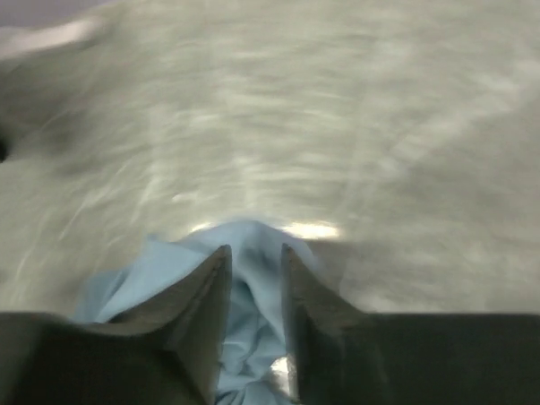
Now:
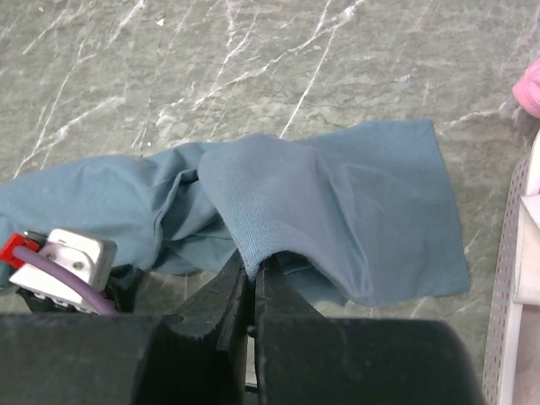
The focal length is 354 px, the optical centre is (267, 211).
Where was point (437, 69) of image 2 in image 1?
[523, 236]
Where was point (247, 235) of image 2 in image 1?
moved
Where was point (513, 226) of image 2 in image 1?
out of view
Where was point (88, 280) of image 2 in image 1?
out of view
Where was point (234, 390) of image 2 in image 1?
on the gripper
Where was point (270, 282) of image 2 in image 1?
on the gripper
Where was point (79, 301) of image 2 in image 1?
out of view
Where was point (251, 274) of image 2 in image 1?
on the gripper
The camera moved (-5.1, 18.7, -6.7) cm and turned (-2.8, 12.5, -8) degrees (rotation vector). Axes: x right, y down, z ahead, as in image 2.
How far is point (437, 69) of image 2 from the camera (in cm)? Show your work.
In image 1: (523, 236)
Lens distortion: small
Without the rotation = (523, 236) rotated by (2.8, -12.5, 8) degrees = (416, 243)
Disparity in y = 243 - 69 = 174 px
Pixels from centre = 243 - 211 = 32 px
Depth = (focal length * move down - pixels from centre * move ahead) / disparity = (354 * 18.7 - 32 * (-6.7)) / 174 = (6619.8 - (-214.4)) / 174 = 6834.2 / 174 = 39.3 cm
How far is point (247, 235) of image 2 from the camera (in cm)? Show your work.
In image 1: it moved, so can't triangulate
Depth by eye ~ 12.9 cm
